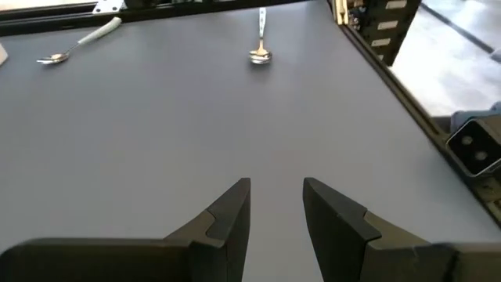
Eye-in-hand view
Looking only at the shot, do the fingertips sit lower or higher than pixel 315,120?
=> lower
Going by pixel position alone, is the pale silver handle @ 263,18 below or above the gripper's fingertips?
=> above
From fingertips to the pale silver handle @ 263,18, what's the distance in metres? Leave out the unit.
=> 0.431
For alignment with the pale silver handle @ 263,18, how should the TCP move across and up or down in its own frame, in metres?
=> 0.008 to the right, 0.113 up
